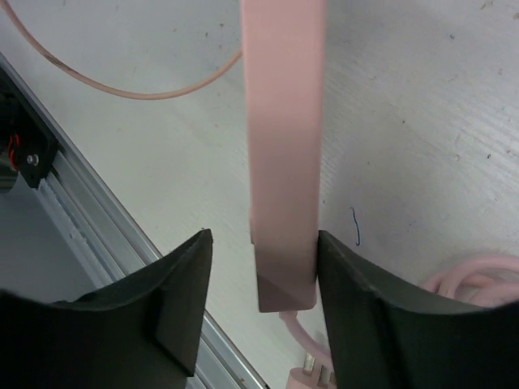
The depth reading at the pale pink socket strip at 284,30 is ten centimetres.
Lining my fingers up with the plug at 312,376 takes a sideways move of three centimetres to the right.
